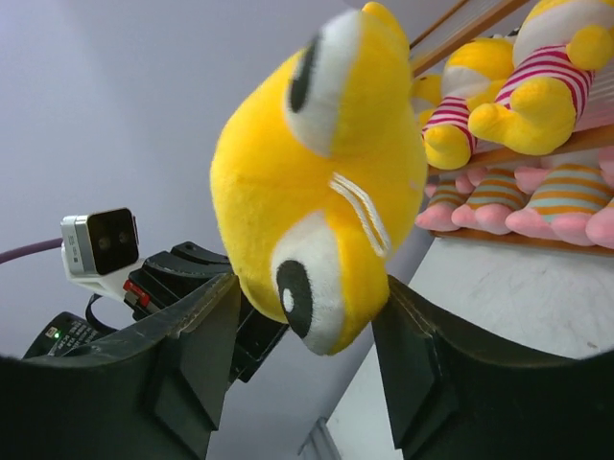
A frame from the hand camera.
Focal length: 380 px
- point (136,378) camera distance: 0.06 m
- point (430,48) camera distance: 0.46 m
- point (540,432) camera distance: 0.05 m
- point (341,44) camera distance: 0.09 m
